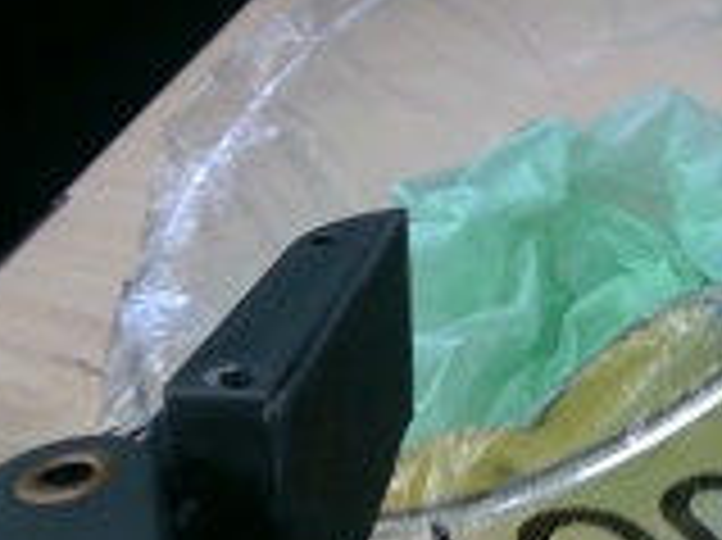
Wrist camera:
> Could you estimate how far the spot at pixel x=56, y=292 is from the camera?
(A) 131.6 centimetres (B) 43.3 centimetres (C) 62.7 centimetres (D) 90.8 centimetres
(C)
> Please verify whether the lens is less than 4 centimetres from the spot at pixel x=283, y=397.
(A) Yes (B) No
(B)
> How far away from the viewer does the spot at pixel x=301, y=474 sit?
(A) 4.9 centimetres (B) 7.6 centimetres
(B)
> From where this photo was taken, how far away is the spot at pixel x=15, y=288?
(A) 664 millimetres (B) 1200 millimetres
(A)
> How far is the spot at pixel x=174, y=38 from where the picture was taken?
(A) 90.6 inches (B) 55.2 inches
(B)
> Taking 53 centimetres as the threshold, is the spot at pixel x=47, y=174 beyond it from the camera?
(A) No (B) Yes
(B)
